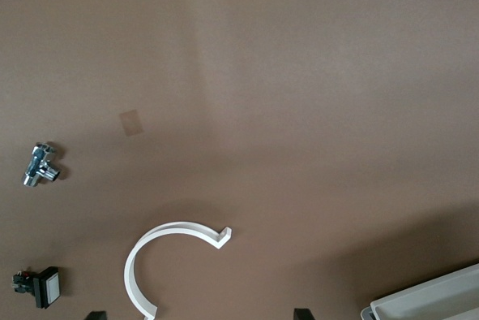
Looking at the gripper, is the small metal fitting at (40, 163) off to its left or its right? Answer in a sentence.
Compared with the jaws, the small metal fitting at (40, 163) is off to the left.
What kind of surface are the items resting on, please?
A plain, flat brown surface
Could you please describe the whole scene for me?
A few separate objects lie spread out on a plain brown surface, including a shiny metal T-shaped fitting, a white C-shaped piece and a small black part with a pale face. Part of a pale, open container shows in the bottom-right corner, and two dark tips, probably the gripper's, poke in at the bottom edge.
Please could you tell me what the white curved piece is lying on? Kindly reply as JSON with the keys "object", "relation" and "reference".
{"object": "white curved piece", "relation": "on", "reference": "brown surface"}
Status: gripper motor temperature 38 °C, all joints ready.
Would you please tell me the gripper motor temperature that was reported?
38 °C
